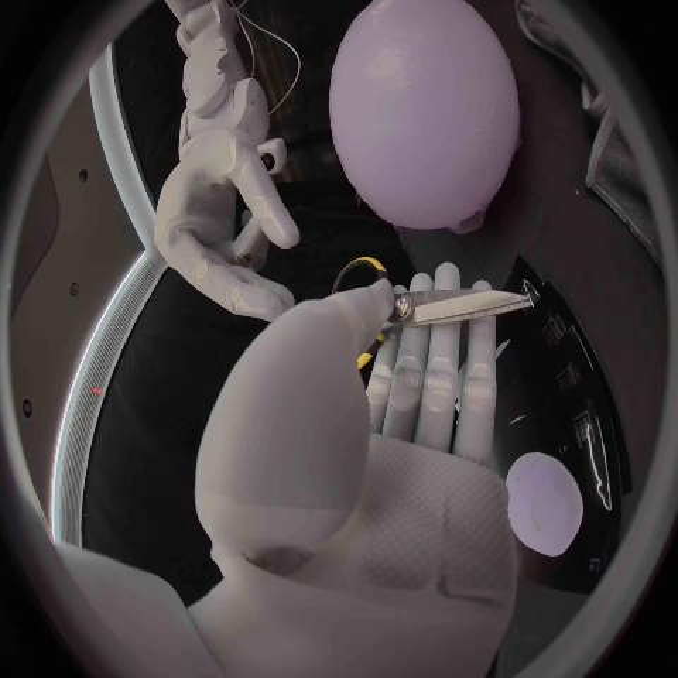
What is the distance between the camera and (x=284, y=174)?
1.070 m

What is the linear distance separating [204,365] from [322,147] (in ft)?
3.804

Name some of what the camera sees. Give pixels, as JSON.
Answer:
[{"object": "blades", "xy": [473, 302]}, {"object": "pivot", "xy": [403, 302]}]

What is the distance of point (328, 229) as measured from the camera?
108.0cm

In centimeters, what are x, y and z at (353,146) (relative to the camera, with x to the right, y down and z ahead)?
(0.9, -10.8, 10.9)

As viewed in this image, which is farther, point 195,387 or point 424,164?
point 195,387

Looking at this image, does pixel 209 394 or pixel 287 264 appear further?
pixel 287 264

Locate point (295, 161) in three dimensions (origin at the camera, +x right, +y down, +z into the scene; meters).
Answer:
(-0.287, -0.908, 1.017)

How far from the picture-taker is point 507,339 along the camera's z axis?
0.136m

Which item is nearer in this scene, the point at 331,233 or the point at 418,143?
the point at 418,143

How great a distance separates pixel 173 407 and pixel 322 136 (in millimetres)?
1362

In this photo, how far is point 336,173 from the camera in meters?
1.088

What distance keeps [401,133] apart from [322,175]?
50.21 inches

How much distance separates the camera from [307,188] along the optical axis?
115.4cm

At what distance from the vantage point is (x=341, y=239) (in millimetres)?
1011

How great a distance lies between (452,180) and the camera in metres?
0.100

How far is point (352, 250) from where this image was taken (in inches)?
37.29

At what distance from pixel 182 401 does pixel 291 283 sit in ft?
2.076
